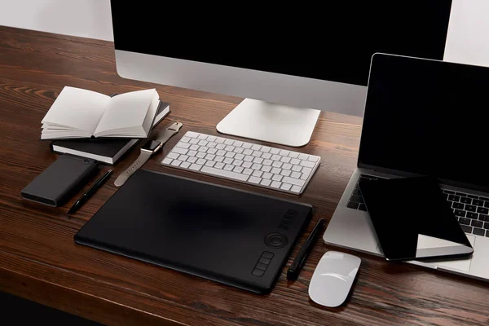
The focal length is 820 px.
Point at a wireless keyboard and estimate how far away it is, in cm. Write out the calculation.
Pixel: (243, 162)
Edge pixels: (171, 149), (313, 174)
Size in the image = √((313 − 171)² + (174 − 149)²) = 144 px
True size ≈ 26.3 cm
Distance from the camera = focal length × true size / size in the image = 820 × 26.3 / 144 = 149.8 cm
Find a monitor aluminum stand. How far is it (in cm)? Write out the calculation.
Pixel: (270, 122)
Edge pixels: (222, 120), (314, 125)
Size in the image = √((314 − 222)² + (125 − 120)²) = 92 px
True size ≈ 18.3 cm
Distance from the camera = focal length × true size / size in the image = 820 × 18.3 / 92 = 163.1 cm
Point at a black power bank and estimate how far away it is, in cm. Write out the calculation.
Pixel: (60, 180)
Edge pixels: (28, 199), (95, 160)
Size in the image = √((95 − 28)² + (199 − 160)²) = 78 px
True size ≈ 13.7 cm
Distance from the camera = focal length × true size / size in the image = 820 × 13.7 / 78 = 144.0 cm
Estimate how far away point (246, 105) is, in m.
1.674
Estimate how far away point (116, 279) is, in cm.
126.8
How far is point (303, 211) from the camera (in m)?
1.357
